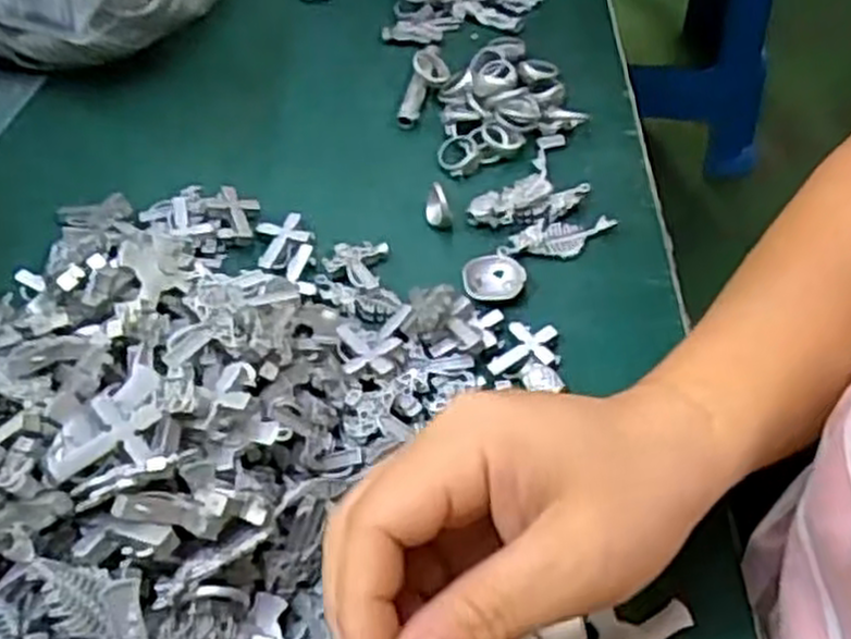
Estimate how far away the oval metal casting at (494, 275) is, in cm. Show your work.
Edge pixels: (461, 278), (527, 278)
Physical size ≈ 3.0 cm
Size in pixels = 527 − 461 = 66 px
Focal length ≈ 860 px
Distance = focal length × physical size ÷ size in pixels = 860 × 3.0 ÷ 66 = 39.1 cm
